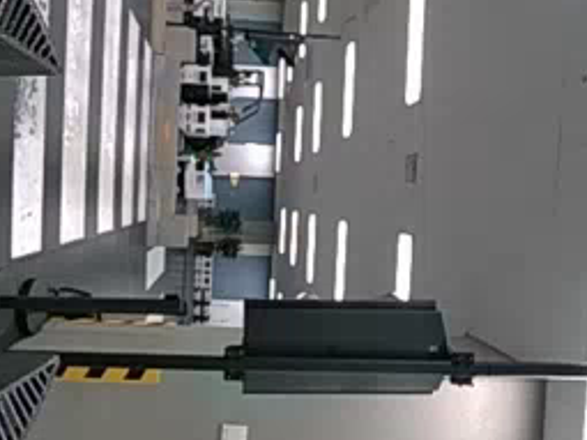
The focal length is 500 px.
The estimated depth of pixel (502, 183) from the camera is 3.10 metres.
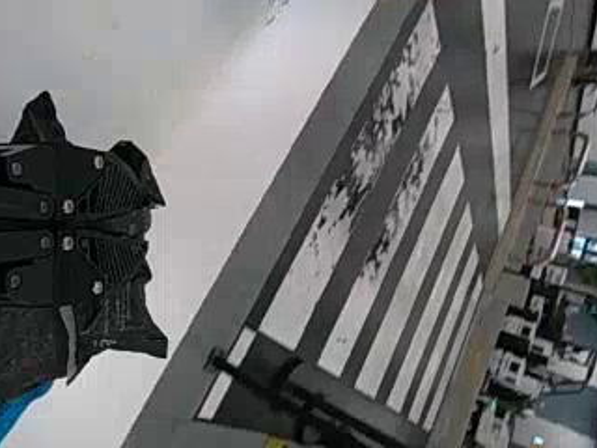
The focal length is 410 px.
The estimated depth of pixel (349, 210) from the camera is 2.33 metres.
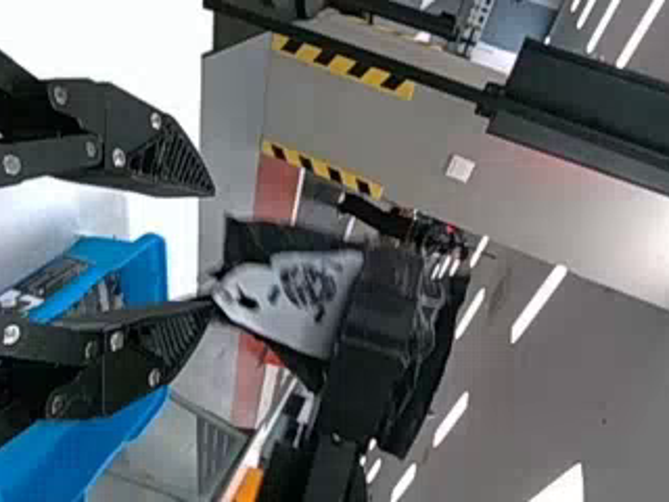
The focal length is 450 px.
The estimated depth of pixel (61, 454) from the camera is 0.53 metres.
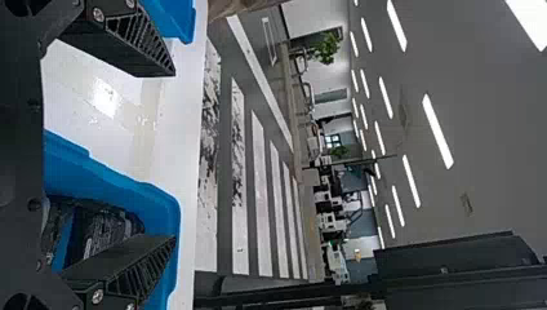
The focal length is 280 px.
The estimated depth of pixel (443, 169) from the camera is 4.54 metres.
